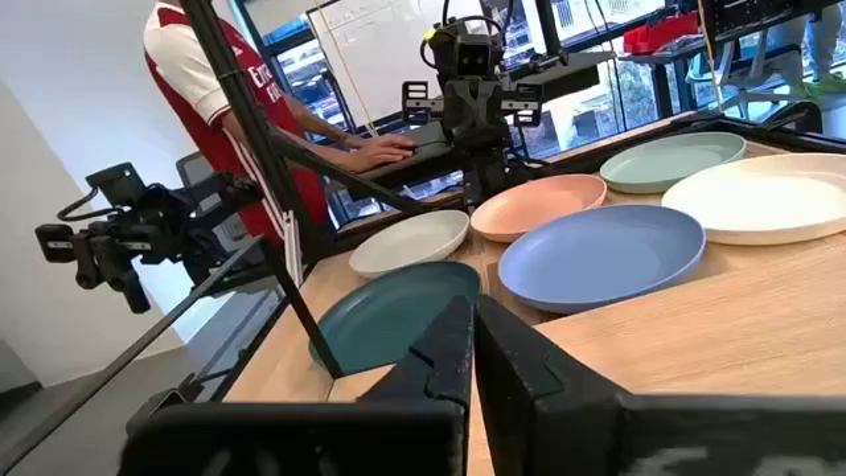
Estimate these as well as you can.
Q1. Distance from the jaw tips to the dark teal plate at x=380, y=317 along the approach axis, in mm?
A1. 347 millimeters or so.

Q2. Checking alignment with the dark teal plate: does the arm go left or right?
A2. My answer: left.

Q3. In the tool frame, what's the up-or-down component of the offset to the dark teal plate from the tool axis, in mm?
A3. 212 millimeters down in the tool frame.

